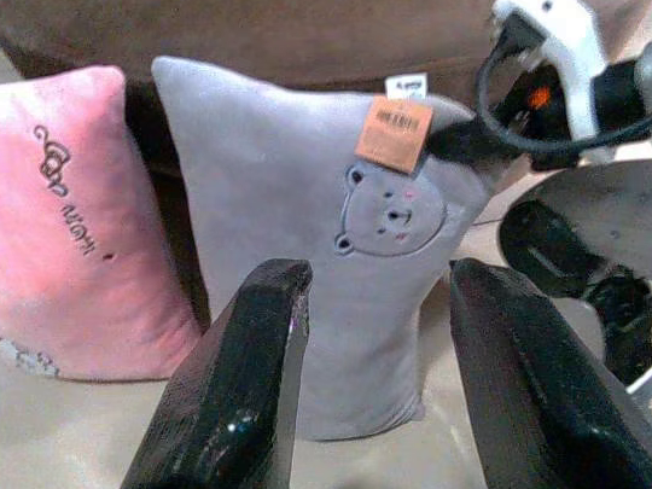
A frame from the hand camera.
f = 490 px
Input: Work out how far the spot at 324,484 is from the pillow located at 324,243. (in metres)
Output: 0.329 metres
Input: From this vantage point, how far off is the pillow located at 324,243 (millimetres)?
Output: 367 millimetres
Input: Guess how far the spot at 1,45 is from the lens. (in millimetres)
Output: 465 millimetres
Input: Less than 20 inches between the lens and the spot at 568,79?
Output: Yes
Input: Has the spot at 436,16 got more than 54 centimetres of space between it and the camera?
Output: No
